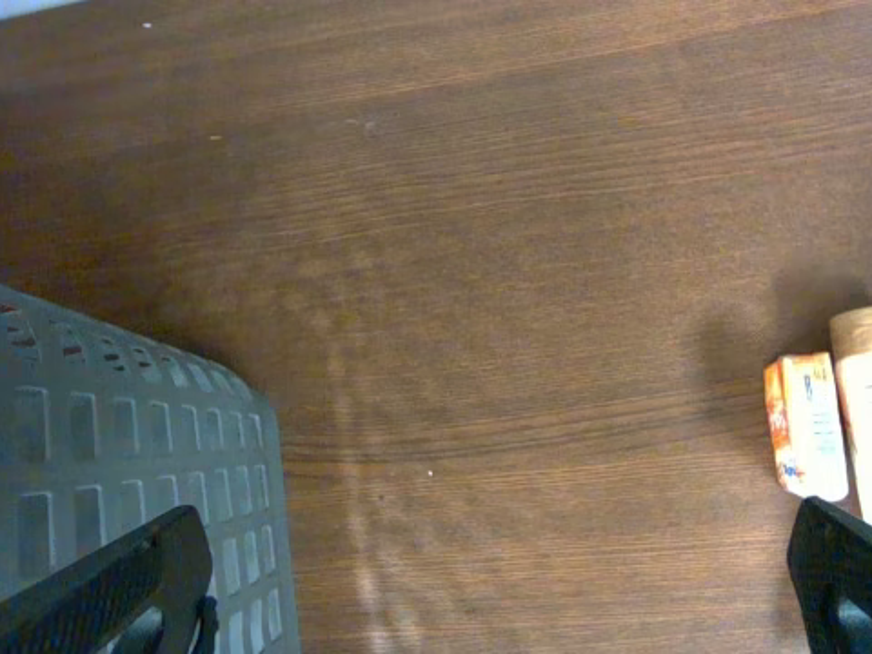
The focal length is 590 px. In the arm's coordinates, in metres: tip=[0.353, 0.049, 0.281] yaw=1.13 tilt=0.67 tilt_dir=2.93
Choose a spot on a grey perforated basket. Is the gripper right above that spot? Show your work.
Grey perforated basket: pixel (91, 427)
Spot straight below the gripper: (579, 468)
Offset right in the image ≈ -0.178 m
Offset up in the image ≈ 0.019 m
Image right, in the arm's axes = (cos(yaw), sin(yaw)) = (cos(1.13), sin(1.13)) = (0.427, 0.904)
Image up, in the arm's axes = (-sin(yaw), cos(yaw)) = (-0.904, 0.427)
Move = offset right × image right + offset up × image up = -0.178 × (0.427, 0.904) + 0.019 × (-0.904, 0.427) = (-0.093, -0.153) m
New position = tip + move = (0.353, 0.049) + (-0.093, -0.153) = (0.260, -0.104) m
Distance to move = √((-0.093)² + (-0.153)²) = 0.179 m
Lined up (within 0.02 m)? 0.179 ≥ 0.02, so no
